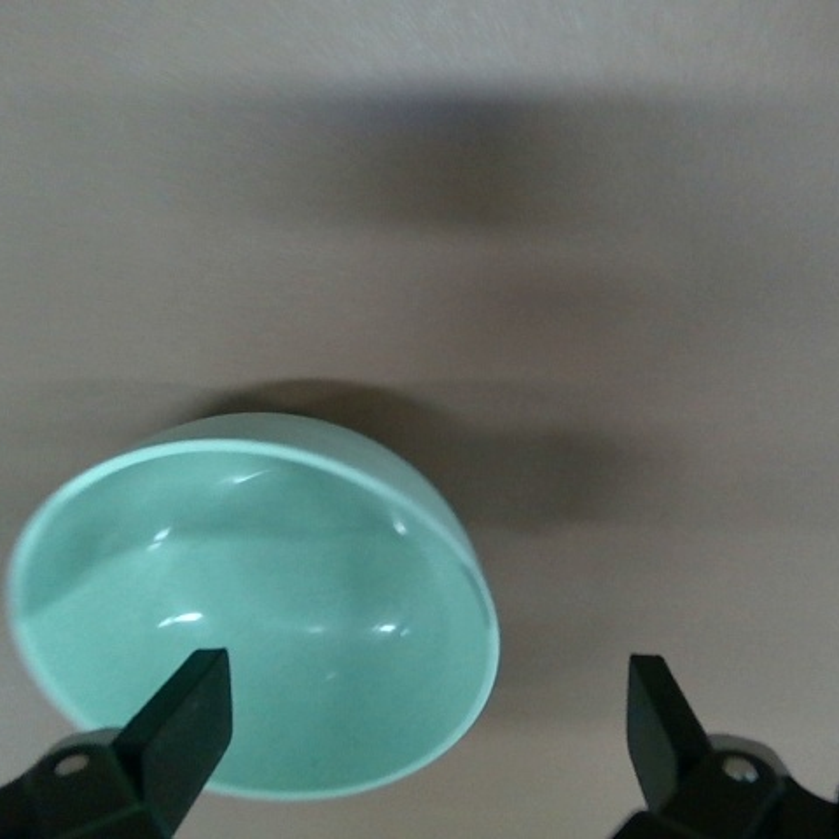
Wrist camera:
pointing line of jaws within 0.041m of the green bowl at pixel x=250, y=602 Answer: no
Could you estimate how far the green bowl at pixel x=250, y=602 is from the camera? Answer: 0.233m
